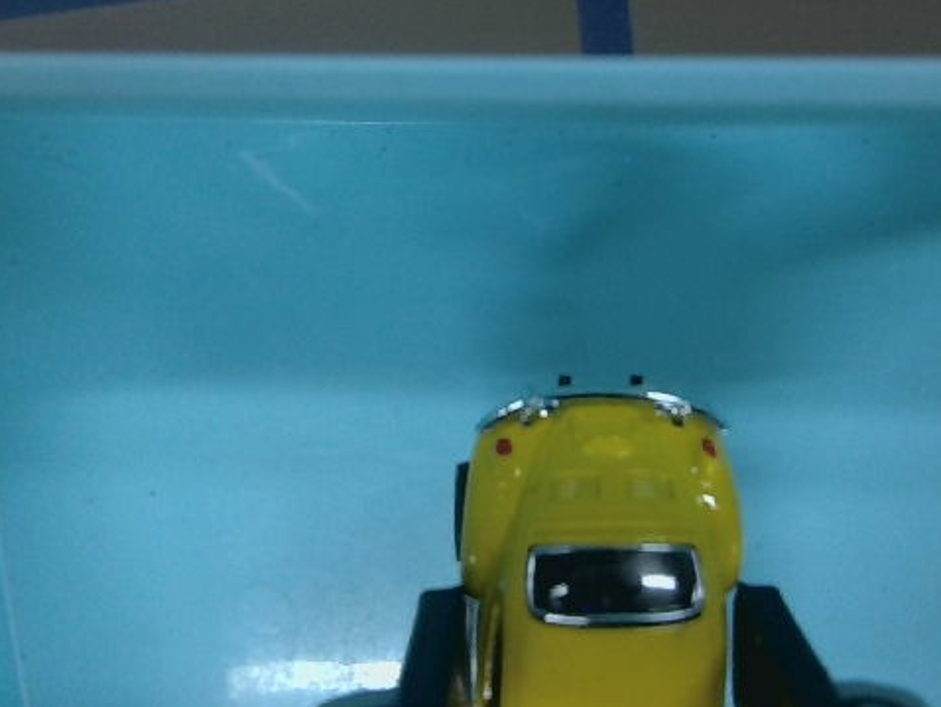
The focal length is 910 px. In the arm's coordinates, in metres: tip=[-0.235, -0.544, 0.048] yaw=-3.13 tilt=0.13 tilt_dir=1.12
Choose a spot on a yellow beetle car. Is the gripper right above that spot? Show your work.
Yellow beetle car: pixel (595, 520)
Spot straight below the gripper: (601, 645)
Error right in the picture ≈ -0.001 m
Error up in the picture ≈ 0.030 m
Picture right, in the arm's axes = (cos(yaw), sin(yaw)) = (cos(-3.13), sin(-3.13)) = (-1.000, -0.012)
Picture up, in the arm's axes = (-sin(yaw), cos(yaw)) = (0.012, -1.000)
Move = error right × picture right + error up × picture up = -0.001 × (-1.000, -0.012) + 0.030 × (0.012, -1.000) = (0.001, -0.030) m
Target = tip + move = (-0.235, -0.544) + (0.001, -0.030) = (-0.234, -0.574) m
Length of the move = √(0.001² + (-0.030)²) = 0.030 m
Lined up (within 0.02 m)? 0.030 ≥ 0.02, so no
